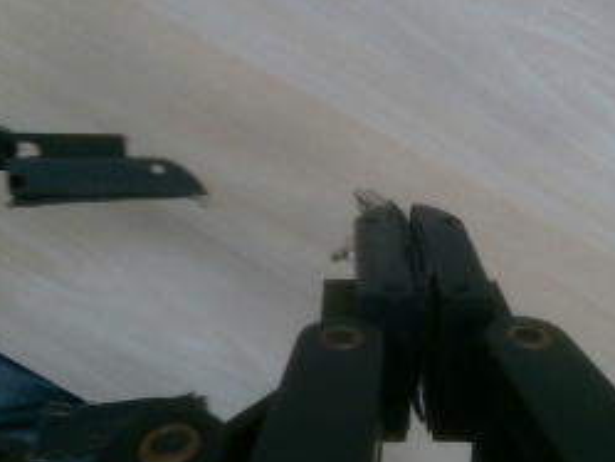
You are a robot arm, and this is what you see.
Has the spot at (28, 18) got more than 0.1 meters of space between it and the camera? Yep.
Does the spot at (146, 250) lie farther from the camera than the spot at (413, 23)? Yep.
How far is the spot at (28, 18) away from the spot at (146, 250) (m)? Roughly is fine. 0.12
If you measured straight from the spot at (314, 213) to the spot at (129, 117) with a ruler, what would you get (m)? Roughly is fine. 0.10
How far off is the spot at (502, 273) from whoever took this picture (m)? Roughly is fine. 0.25
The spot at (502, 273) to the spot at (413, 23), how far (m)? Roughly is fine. 0.12
